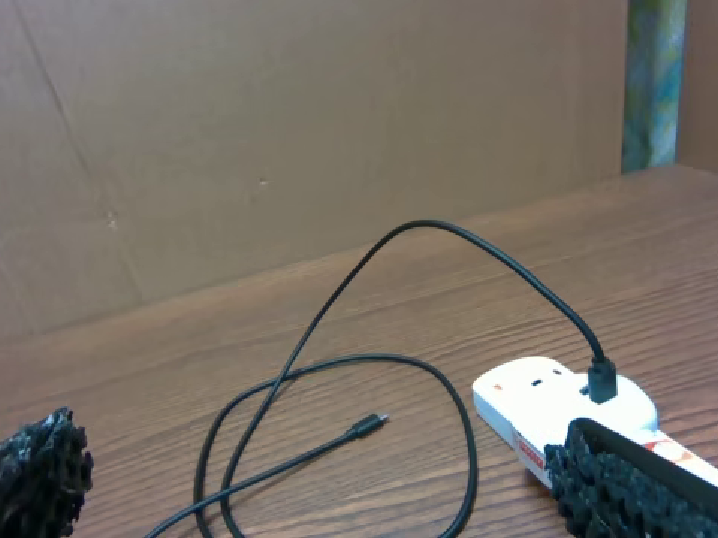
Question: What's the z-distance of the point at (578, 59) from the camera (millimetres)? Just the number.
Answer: 601

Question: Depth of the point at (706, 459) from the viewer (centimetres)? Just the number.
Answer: 28.2

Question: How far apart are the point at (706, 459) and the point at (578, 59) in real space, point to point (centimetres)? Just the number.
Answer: 48.8

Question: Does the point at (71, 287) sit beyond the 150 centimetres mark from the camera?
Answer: no

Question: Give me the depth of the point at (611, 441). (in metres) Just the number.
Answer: 0.084

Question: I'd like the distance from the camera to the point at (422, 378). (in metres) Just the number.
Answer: 0.388

